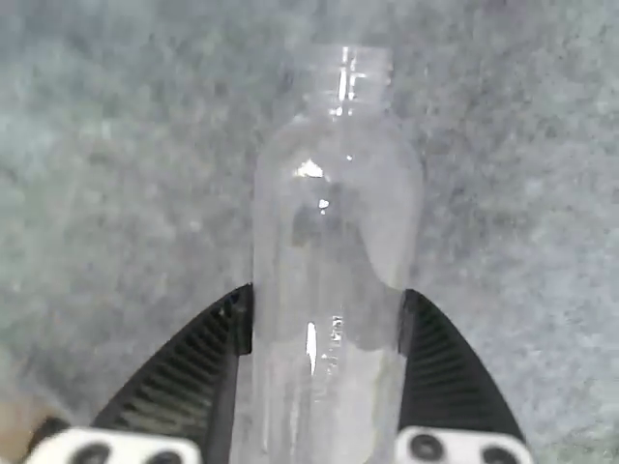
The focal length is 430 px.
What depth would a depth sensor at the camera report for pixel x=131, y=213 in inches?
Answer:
5.7 in
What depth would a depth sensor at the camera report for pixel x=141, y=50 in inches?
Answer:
5.2 in
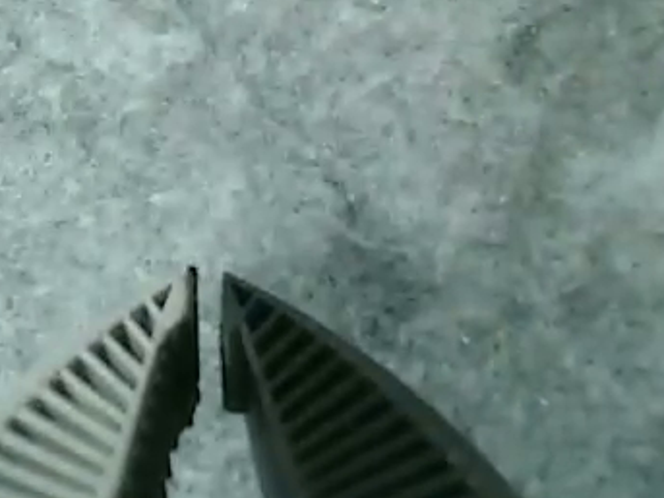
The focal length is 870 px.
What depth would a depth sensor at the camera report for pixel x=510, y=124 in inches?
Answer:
5.8 in
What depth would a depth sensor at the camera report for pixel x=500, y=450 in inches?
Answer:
5.5 in
